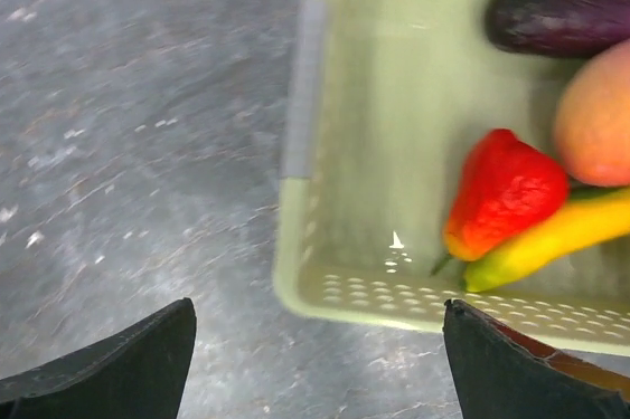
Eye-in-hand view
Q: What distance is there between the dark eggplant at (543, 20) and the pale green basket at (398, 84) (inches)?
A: roughly 3.3 in
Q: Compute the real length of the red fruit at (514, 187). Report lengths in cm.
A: roughly 7.3 cm
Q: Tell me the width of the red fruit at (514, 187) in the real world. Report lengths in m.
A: roughly 0.047 m
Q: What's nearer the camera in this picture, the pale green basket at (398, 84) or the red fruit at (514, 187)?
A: the red fruit
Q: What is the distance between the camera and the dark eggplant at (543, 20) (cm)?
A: roughly 23.5 cm
